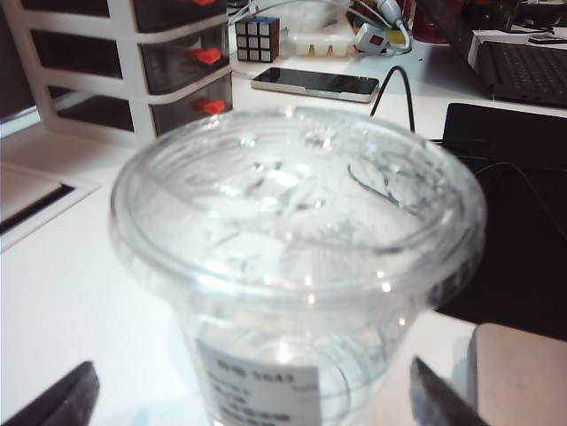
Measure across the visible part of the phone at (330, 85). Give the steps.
Actual span ~ 16.1 cm
Edges: (255, 77), (376, 91)
Span in the image = sqrt((376 - 255)**2 + (91 - 77)**2) = 122 px
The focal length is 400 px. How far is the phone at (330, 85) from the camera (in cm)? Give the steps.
Depth = focal length * actual span / span in the image = 400 * 16.1 / 122 = 52.8 cm
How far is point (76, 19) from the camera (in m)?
0.330
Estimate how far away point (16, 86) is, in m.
0.383
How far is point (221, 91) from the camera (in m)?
0.423
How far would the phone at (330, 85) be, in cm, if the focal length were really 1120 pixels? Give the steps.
Depth = focal length * actual span / span in the image = 1120 * 16.1 / 122 = 147.8 cm
